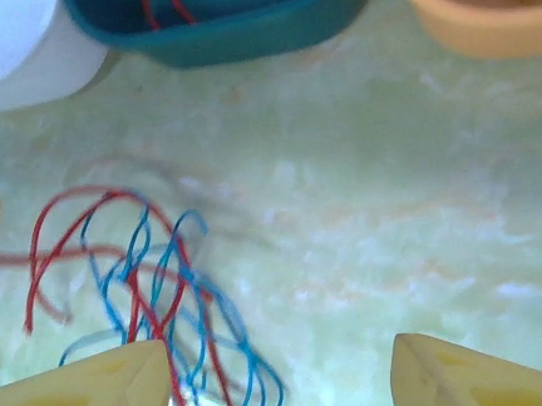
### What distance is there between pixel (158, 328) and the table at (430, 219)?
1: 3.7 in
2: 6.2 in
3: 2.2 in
2

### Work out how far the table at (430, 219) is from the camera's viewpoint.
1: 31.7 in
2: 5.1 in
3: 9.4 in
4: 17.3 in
3

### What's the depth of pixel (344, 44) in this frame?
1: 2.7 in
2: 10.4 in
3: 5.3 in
2

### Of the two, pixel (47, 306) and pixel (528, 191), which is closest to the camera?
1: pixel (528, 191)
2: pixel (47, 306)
1

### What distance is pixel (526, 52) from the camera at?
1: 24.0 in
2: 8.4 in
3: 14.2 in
2

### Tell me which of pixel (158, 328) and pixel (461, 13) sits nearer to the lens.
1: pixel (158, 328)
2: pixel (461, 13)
2

